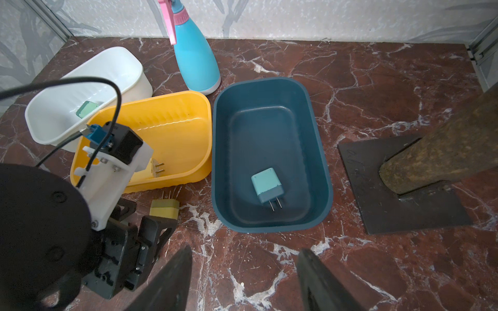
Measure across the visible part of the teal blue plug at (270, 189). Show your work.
Physical span ~ 4.1 cm
Endpoints: (257, 195), (281, 185)
Span in the image = sqrt((281 - 257)**2 + (195 - 185)**2) = 26 px
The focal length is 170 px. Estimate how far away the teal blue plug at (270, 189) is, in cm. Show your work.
Distance from the camera = focal length * physical span / span in the image = 170 * 4.1 / 26 = 26.8 cm
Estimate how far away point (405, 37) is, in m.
0.42
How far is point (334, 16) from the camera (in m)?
0.42
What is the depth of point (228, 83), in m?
0.42
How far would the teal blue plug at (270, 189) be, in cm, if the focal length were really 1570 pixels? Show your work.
Distance from the camera = focal length * physical span / span in the image = 1570 * 4.1 / 26 = 247.6 cm
